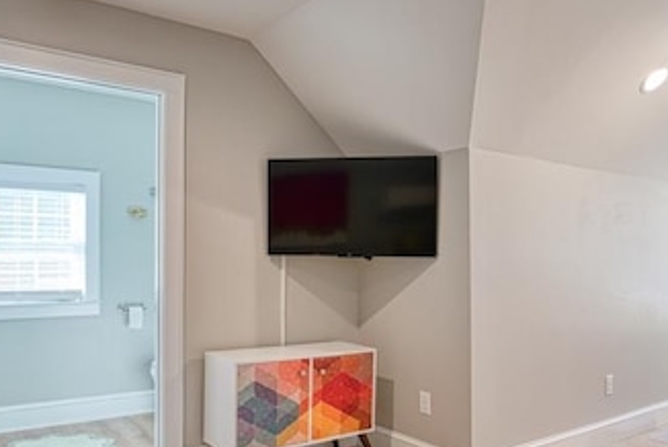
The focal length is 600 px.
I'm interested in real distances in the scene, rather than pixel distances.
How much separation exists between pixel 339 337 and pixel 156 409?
4.11 ft

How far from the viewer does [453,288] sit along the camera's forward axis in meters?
3.37

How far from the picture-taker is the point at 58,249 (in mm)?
4685

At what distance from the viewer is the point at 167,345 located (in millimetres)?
3267

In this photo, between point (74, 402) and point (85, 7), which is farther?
point (74, 402)

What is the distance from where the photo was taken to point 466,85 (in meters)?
3.00

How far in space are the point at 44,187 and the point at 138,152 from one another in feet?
2.54

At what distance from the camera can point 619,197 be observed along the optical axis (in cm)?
425

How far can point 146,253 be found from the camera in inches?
199

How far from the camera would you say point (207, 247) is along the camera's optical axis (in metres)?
3.47

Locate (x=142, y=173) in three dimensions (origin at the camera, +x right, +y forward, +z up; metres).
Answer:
(-1.58, 5.03, 0.40)

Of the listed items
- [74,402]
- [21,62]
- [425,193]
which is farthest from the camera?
[74,402]

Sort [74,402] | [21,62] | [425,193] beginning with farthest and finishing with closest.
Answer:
[74,402] → [425,193] → [21,62]

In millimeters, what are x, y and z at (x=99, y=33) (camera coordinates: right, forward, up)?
(-1200, 3180, 958)

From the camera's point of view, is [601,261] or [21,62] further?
[601,261]

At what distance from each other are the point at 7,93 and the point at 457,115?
3311 millimetres

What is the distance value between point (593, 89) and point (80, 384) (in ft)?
13.6

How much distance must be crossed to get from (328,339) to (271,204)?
3.19 ft

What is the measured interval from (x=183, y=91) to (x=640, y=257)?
3.36 m

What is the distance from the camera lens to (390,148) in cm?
376

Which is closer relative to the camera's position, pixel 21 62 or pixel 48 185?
pixel 21 62

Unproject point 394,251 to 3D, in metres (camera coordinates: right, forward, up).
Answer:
(0.35, 3.52, -0.17)

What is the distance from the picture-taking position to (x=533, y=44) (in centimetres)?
292
